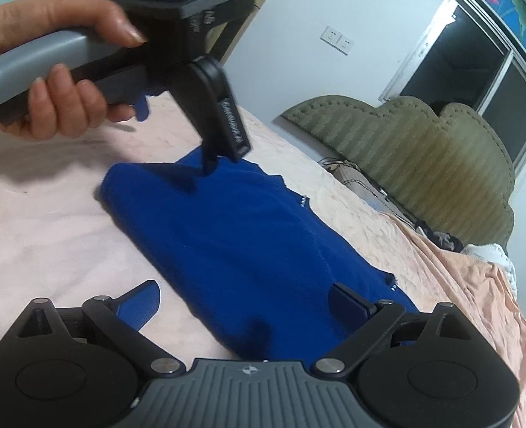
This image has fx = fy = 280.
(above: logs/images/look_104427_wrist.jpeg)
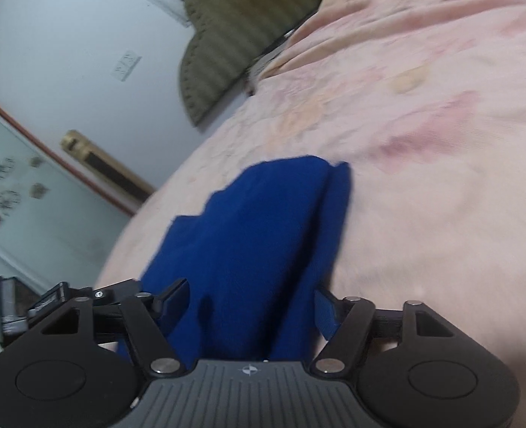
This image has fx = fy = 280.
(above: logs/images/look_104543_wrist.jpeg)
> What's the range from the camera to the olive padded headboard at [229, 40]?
119.6 cm.
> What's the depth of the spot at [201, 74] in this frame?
128.4 cm.
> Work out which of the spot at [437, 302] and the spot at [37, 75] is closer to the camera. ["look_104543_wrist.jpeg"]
The spot at [437, 302].
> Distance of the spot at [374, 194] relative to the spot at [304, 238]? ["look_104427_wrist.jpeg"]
103.4 cm.
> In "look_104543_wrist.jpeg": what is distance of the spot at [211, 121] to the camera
146.2 cm.
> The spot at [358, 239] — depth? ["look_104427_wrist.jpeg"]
45.3 cm.
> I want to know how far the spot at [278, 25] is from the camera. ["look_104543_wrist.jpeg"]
116.9 cm.
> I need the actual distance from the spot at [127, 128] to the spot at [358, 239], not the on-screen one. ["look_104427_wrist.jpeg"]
38.6 cm.
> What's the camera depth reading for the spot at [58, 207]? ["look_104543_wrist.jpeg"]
128.1 cm.
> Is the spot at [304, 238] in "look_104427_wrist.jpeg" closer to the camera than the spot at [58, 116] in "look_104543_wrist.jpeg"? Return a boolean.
True
